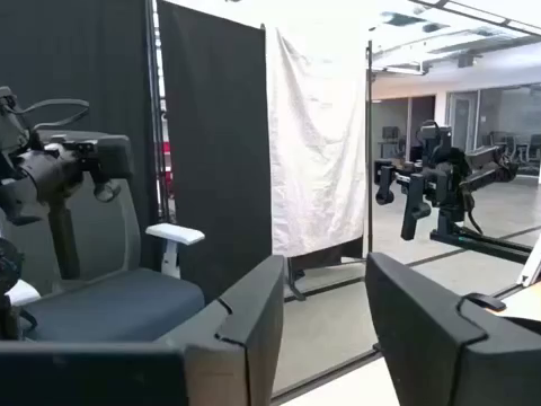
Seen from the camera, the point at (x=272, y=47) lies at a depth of 218 centimeters.
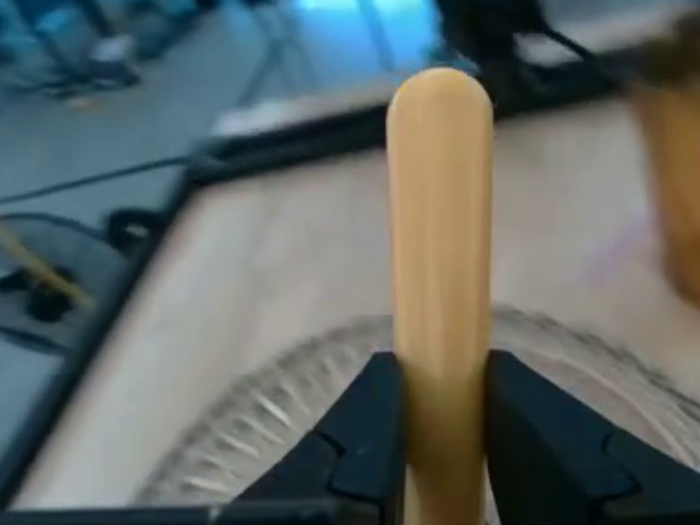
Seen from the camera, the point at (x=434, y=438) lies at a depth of 10 centimeters.
